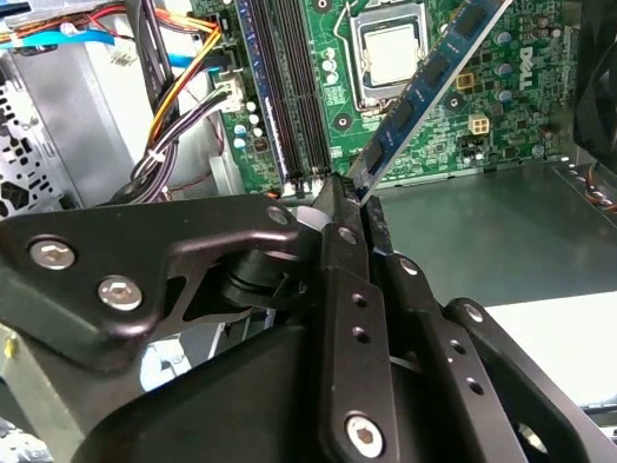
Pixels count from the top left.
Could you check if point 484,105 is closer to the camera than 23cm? No.
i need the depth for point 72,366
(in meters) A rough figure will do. 0.07m.
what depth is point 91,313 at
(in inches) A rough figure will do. 3in.
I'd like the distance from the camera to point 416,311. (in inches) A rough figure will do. 4in.
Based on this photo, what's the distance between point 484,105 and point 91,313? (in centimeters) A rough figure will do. 30cm.
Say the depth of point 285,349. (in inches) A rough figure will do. 3in.
